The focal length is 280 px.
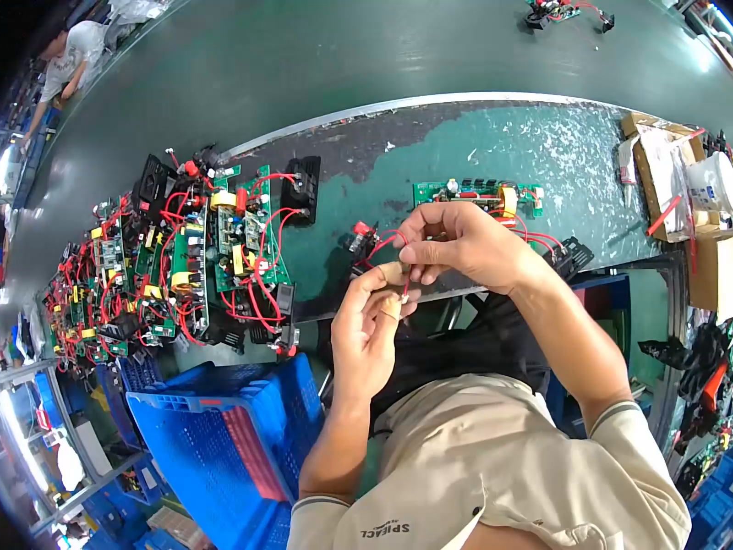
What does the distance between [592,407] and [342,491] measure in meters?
0.350

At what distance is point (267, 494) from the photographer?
71.5cm

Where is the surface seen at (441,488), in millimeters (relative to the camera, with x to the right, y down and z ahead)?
(72, 216, 218)

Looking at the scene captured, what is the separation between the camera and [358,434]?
0.275m

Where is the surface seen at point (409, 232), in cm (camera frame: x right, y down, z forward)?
(4.0, -4.0, 26.2)

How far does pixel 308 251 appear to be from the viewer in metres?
0.367

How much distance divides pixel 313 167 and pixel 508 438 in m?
0.429

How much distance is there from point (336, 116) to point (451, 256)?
0.284m

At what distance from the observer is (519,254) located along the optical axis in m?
0.209

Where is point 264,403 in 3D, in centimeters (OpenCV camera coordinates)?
(-17.0, 20.4, 40.4)

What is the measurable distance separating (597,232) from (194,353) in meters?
1.648

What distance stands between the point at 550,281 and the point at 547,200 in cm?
18.0

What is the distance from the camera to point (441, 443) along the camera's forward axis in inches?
11.83

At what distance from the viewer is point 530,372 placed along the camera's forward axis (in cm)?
42.3

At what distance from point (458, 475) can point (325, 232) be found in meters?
0.332

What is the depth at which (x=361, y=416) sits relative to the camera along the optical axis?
26.5 cm

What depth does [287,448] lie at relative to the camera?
42.4 cm

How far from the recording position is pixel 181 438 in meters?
0.531
